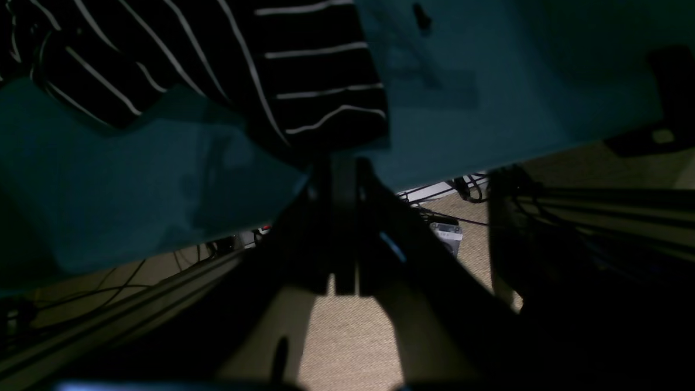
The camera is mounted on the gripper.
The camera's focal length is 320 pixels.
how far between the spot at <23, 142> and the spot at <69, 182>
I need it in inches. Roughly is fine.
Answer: Approx. 2 inches
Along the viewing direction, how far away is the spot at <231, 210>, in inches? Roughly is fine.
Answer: Approx. 10 inches
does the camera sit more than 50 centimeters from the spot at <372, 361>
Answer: Yes
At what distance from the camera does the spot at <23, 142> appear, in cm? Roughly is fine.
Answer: Approx. 26 centimeters
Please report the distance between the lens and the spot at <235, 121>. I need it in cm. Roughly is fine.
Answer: Approx. 24 centimeters
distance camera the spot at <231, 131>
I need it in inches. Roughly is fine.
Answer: Approx. 9 inches
